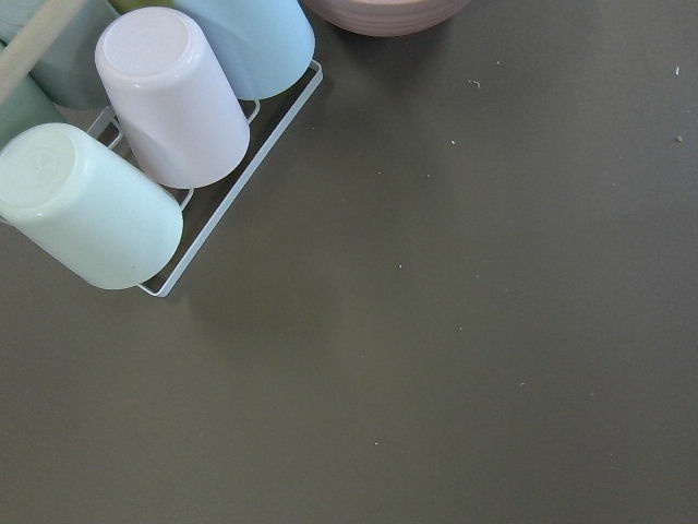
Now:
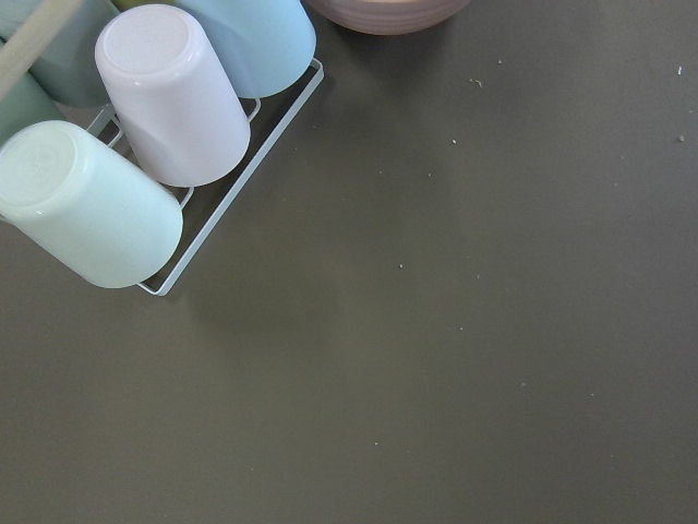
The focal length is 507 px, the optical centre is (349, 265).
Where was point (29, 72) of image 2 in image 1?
[30, 75]
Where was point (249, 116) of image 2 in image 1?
[248, 117]
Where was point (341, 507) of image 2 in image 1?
[342, 507]
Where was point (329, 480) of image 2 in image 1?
[330, 480]
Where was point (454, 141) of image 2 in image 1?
[453, 142]
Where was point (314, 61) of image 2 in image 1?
[313, 63]
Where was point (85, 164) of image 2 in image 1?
[85, 166]
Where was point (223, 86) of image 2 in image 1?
[222, 88]
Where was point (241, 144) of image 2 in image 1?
[241, 145]
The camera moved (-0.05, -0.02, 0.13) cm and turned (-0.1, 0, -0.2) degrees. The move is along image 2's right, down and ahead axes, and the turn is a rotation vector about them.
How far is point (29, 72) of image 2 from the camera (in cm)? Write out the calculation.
Match in image 1: (30, 75)
Lens distortion: small
Corrected for the turn = (30, 75) rotated by (0.1, 0, 0.2) degrees = (30, 73)
Shift in x = 30 - 29 = 1 px, too small to triangulate
Estimated depth ≈ 30.5 cm
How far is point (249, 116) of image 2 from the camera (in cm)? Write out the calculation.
Match in image 1: (248, 117)
Lens distortion: small
Corrected for the turn = (248, 117) rotated by (0.1, 0, 0.2) degrees = (248, 116)
Shift in x = 248 - 249 = -1 px, too small to triangulate
Estimated depth ≈ 41.8 cm
